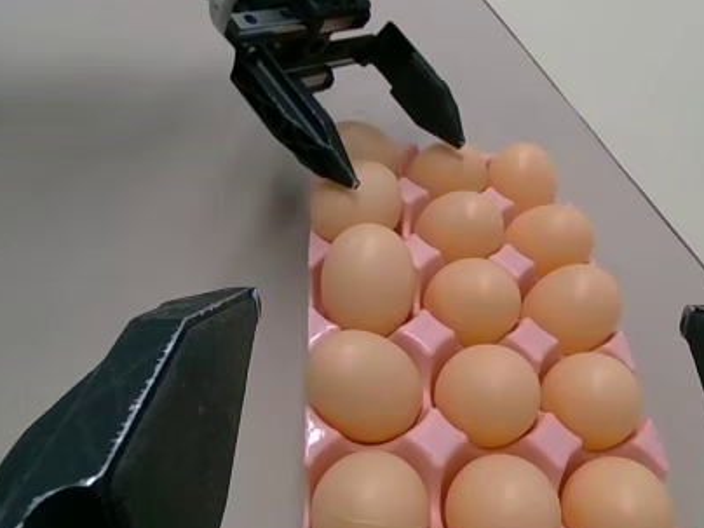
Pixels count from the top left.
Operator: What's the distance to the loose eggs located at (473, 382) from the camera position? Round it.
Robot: That's 25 centimeters.
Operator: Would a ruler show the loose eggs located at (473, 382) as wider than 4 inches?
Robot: No.
